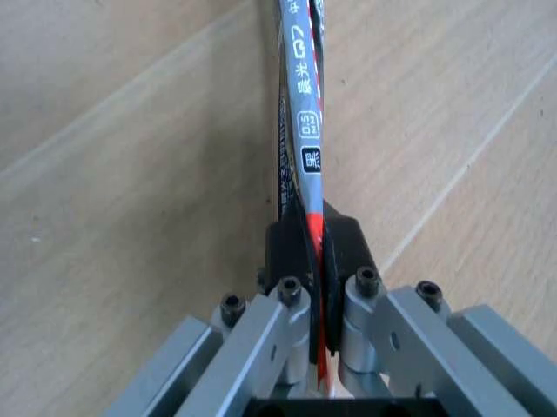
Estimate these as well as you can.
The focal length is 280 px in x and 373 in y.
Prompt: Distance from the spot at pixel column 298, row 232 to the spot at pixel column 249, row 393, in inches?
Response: Roughly 2.1 in.

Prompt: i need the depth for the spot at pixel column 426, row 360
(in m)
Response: Roughly 0.065 m.

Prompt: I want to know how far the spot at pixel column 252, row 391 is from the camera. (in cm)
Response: Roughly 6.5 cm.

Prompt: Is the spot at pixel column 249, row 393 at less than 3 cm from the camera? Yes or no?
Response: No.

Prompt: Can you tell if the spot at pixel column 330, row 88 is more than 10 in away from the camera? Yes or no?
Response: No.

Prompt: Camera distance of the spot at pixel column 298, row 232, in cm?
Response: Roughly 10.8 cm.

